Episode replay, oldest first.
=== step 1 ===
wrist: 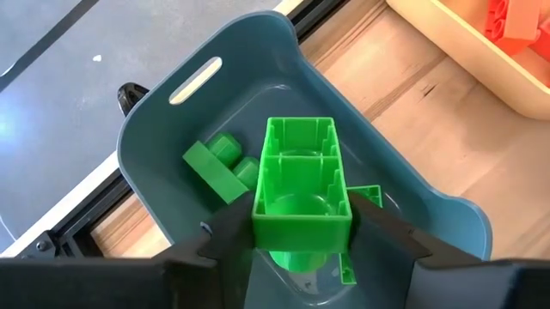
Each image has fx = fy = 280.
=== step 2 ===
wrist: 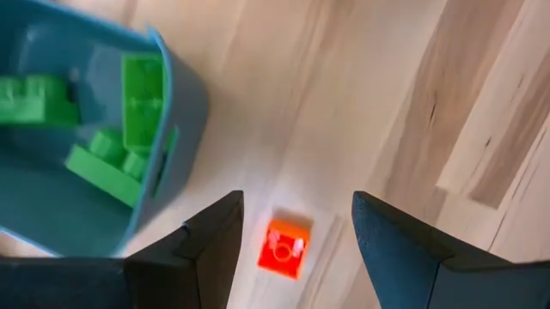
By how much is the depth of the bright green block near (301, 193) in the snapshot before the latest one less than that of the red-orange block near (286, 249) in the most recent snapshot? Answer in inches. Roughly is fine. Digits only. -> 4
